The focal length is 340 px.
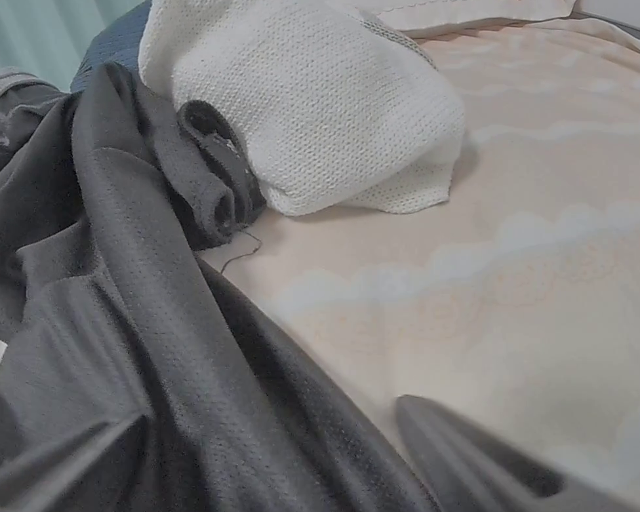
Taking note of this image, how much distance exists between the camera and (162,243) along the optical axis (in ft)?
0.277

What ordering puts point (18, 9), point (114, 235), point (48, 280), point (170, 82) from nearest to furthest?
point (114, 235) < point (48, 280) < point (170, 82) < point (18, 9)

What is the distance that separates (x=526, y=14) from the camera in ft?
1.195

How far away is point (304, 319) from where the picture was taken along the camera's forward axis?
0.367ft

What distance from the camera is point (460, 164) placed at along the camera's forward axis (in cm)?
16.3

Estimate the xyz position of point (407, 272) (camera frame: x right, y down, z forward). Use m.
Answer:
(0.031, 0.006, 0.120)

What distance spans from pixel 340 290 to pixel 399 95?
0.269ft

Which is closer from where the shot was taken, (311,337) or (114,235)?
(114,235)

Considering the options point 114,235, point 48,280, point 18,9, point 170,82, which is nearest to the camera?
point 114,235

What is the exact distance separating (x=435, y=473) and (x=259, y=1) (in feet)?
0.547

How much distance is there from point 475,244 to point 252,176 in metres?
0.095

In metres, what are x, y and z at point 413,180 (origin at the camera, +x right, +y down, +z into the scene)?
(0.040, -0.031, 0.140)

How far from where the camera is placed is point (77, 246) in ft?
0.383

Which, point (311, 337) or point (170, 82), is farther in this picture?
point (170, 82)

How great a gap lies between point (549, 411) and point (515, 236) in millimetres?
68

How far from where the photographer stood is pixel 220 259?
14.0 cm

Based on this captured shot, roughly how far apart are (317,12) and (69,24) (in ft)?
4.999

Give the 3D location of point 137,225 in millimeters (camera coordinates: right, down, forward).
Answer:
(-50, -8, 84)

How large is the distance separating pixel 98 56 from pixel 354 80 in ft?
0.688

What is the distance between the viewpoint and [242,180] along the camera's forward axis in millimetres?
131

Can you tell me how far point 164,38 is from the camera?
11.7 centimetres

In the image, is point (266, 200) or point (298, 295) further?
point (266, 200)

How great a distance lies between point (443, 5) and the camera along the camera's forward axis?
362 millimetres
